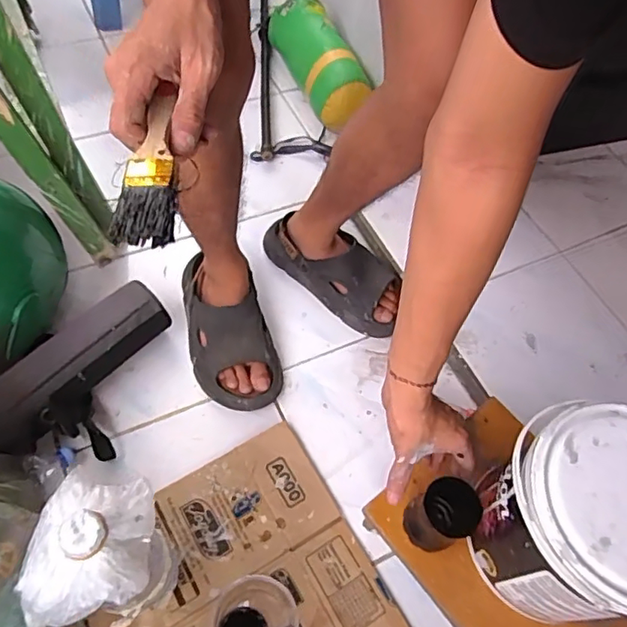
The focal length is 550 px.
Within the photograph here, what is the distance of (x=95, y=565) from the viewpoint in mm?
414

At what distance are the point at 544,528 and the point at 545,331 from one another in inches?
19.80

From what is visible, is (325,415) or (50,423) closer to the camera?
(50,423)

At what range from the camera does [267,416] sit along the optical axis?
82.5cm

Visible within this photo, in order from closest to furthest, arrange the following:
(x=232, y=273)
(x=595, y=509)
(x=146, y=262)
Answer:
(x=595, y=509) < (x=232, y=273) < (x=146, y=262)

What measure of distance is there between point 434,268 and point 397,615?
484mm

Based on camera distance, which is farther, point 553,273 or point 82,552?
point 553,273

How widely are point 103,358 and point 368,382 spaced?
394 mm

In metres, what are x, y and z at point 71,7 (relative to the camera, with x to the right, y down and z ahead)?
(-0.585, -0.741, 1.331)

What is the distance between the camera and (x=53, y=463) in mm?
735

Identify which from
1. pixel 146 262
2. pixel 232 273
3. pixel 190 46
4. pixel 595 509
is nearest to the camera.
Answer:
pixel 190 46

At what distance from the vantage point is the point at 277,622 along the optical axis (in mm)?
668

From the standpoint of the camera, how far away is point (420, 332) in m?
0.472

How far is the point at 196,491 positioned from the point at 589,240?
0.812 metres

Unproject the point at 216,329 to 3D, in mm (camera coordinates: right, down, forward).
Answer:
(-146, 24, 828)

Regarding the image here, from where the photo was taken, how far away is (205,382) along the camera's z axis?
813 mm

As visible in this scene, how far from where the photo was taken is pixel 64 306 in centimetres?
84.9

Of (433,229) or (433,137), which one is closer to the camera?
(433,137)

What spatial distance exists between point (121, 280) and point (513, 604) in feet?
2.466

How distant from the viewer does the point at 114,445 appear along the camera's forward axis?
2.513ft

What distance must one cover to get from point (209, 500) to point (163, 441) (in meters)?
0.109

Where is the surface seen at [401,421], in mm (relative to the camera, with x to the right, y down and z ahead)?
(85, 105, 533)

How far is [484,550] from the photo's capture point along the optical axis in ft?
1.927
